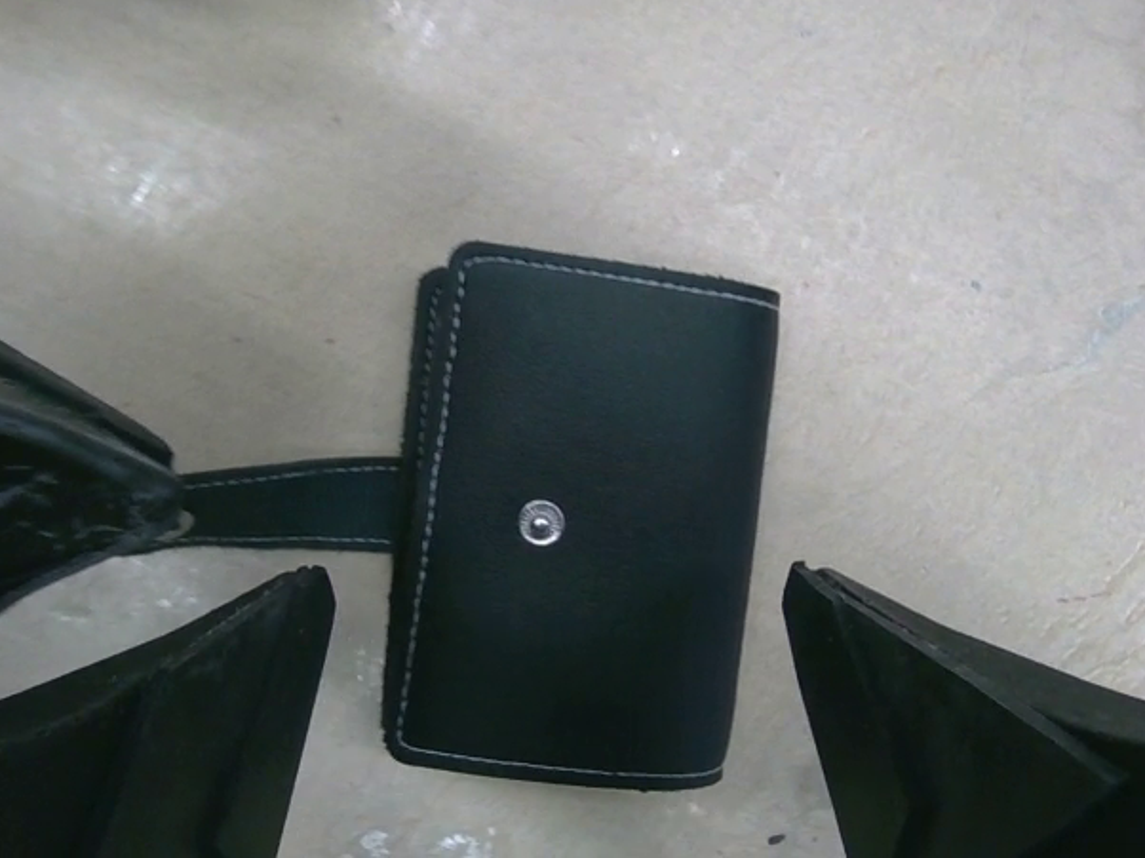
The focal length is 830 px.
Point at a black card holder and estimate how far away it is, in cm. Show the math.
Pixel: (586, 516)
Endpoints: (545, 780), (604, 260)
Size in pixels = sqrt((604 - 545)**2 + (780 - 260)**2) = 523 px
Real size ~ 10.4 cm
Distance from the camera = focal length * real size / size in pixels = 830 * 10.4 / 523 = 16.5 cm
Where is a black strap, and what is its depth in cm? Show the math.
Pixel: (291, 501)
Endpoints: (289, 546), (291, 462)
Size in pixels = sqrt((291 - 289)**2 + (546 - 462)**2) = 84 px
Real size ~ 1.8 cm
Distance from the camera = focal length * real size / size in pixels = 830 * 1.8 / 84 = 17.8 cm
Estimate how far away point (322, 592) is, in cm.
14.5
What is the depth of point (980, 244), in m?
0.196
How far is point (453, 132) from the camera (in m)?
0.182
